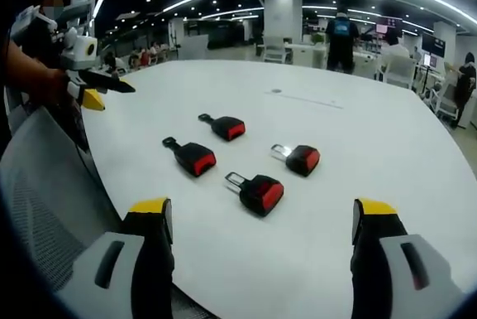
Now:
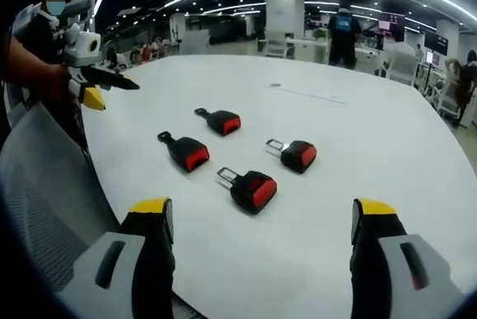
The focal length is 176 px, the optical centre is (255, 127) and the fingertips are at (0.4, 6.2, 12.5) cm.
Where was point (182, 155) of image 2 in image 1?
[189, 160]
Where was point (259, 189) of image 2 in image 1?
[267, 192]
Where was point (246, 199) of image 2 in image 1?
[255, 203]
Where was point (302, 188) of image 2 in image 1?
[307, 191]
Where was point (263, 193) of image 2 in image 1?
[271, 196]
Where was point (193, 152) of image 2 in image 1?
[200, 158]
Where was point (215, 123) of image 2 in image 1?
[219, 129]
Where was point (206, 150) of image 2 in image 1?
[213, 155]
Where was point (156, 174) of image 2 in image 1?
[162, 179]
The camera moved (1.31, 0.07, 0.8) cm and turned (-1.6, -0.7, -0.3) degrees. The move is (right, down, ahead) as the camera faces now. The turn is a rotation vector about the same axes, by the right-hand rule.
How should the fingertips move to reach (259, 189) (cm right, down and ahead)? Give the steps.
In image 1: (267, 192)
Lens distortion: small
Corrected for the turn = (267, 192) rotated by (1.6, 0.7, 0.3) degrees = (269, 187)
Shift in x = 269 - 259 = 10 px
Pixels from centre = 269 - 255 = 14 px
Depth = (focal length * move right - pixels from centre * move ahead) / shift = (176 * 1.31 - 14 * 0.8) / 10 = (230.56 - 11.2) / 10 = 219.36 / 10 = 21.9 cm
Right of the camera: about 0.5 cm
Down from the camera: about 8.1 cm
From the fingertips = (right, down, depth) - fingertips = (0.5, 8.1, 21.9) - (0.4, 6.2, 12.5) = (0.1, 1.9, 9.4) cm
Would the fingertips close on that exact spot? no
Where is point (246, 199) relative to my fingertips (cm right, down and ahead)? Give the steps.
In image 1: (255, 203)
Lens distortion: too large to triangulate
Estimated depth: about 20.3 cm
Right of the camera: about -1.1 cm
Down from the camera: about 8.9 cm
From the fingertips = (right, down, depth) - fingertips = (-1.1, 8.9, 20.3) - (0.4, 6.2, 12.5) = (-1.5, 2.7, 7.8) cm
Would the fingertips close on that exact spot? no
